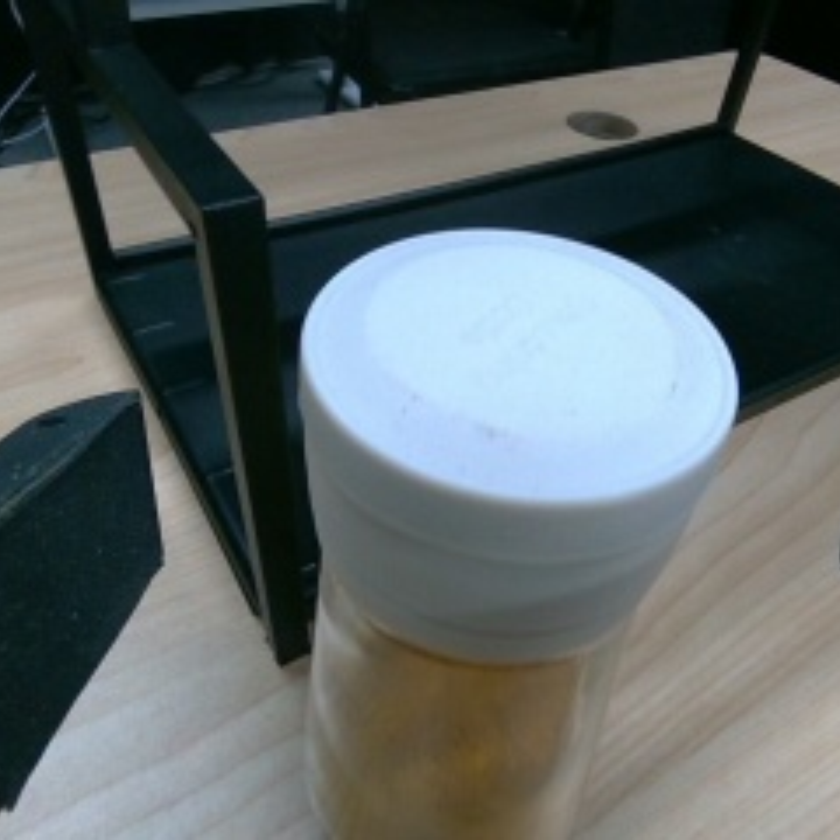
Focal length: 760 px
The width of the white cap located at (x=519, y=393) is 5cm.
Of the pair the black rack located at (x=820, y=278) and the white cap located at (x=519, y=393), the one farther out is the black rack.
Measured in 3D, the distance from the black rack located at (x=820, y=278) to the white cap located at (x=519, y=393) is 32cm.
